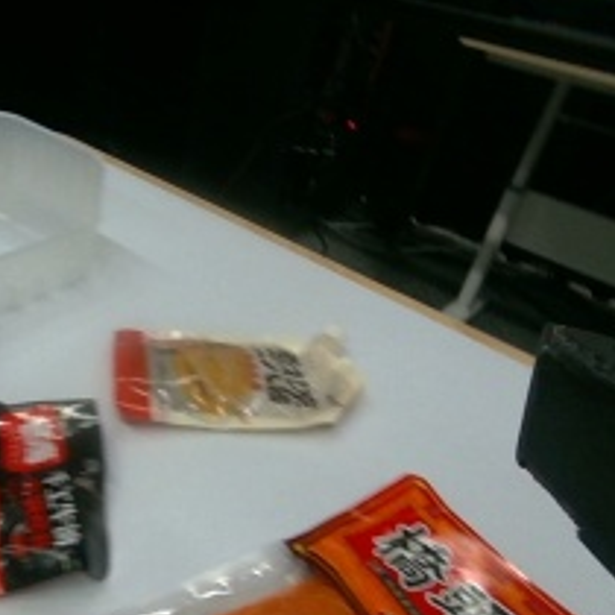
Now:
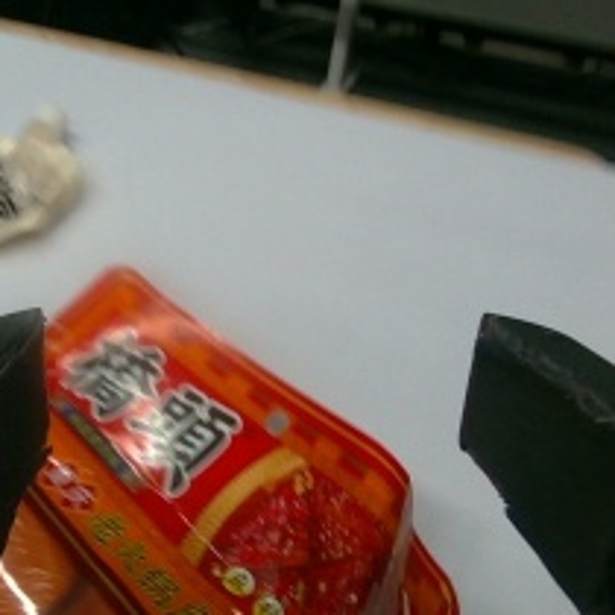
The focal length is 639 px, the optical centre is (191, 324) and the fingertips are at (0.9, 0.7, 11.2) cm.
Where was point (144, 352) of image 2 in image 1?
[436, 547]
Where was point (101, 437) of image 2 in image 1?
[410, 603]
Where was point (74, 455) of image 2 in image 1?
[395, 610]
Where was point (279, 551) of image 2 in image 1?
out of view
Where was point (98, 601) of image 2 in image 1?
out of view
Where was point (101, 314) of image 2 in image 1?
[397, 507]
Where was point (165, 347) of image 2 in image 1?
[452, 547]
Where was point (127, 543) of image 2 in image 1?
out of view
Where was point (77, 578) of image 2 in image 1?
out of view
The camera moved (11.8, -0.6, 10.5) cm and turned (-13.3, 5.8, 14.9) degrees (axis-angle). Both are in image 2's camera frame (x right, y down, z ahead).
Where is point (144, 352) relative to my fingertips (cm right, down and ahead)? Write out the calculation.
In image 1: (436, 547)
Lens distortion: small
With the camera's turn undone = (436, 547) rotated by (13.3, -5.8, -14.9) degrees = (383, 331)
Parallax in x = 383 − 144 = 239 px
Pixels from centre = 383 − 191 = 192 px
Depth = (focal length × move right − pixels from centre × move ahead) / parallax = (639 × 11.8 − 192 × 10.5) / 239 = (7540.2 − 2016) / 239 = 5524.2 / 239 = 23.1 cm
Right of the camera = (x − centre x) × depth / focal length = (144 − 191) × 23.1 / 639 = -1.7 cm
Down from the camera = (y − centre y) × depth / focal length = (352 − 324) × 23.1 / 639 = 1.0 cm
From the fingertips = (right, down, depth) − fingertips = (-1.7, 1.0, 23.1) − (0.9, 0.7, 11.2) = (-2.6, 0.3, 11.9) cm
Between the fingers? no
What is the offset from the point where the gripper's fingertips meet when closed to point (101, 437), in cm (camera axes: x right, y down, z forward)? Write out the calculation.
In image 1: (410, 603)
Lens distortion: small
With the camera's turn undone = (410, 603) rotated by (13.3, -5.8, -14.9) degrees = (370, 385)
Parallax in x = 370 − 101 = 269 px
Pixels from centre = 370 − 191 = 179 px
Depth = (focal length × move right − pixels from centre × move ahead) / parallax = (639 × 11.8 − 179 × 10.5) / 269 = (7540.2 − 1879.5) / 269 = 5660.7 / 269 = 21.0 cm
Right of the camera = (x − centre x) × depth / focal length = (101 − 191) × 21.0 / 639 = -3.0 cm
Down from the camera = (y − centre y) × depth / focal length = (437 − 324) × 21.0 / 639 = 3.7 cm
From the fingertips = (right, down, depth) − fingertips = (-3.0, 3.7, 21.0) − (0.9, 0.7, 11.2) = (-3.9, 3.0, 9.8) cm
Between the fingers? no
